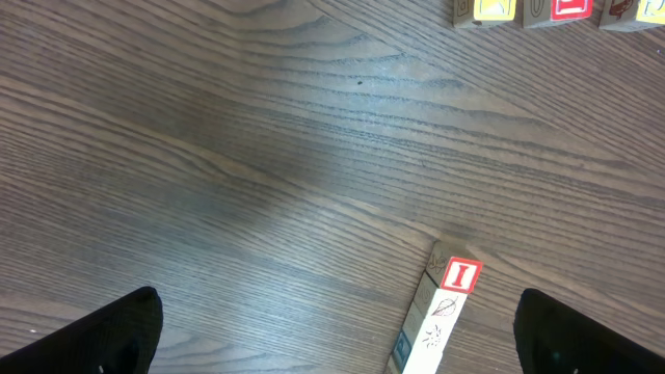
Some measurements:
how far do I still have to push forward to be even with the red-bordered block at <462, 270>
14.7 centimeters
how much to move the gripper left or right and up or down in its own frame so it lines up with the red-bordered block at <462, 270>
right 10.6 centimeters, down 11.0 centimeters
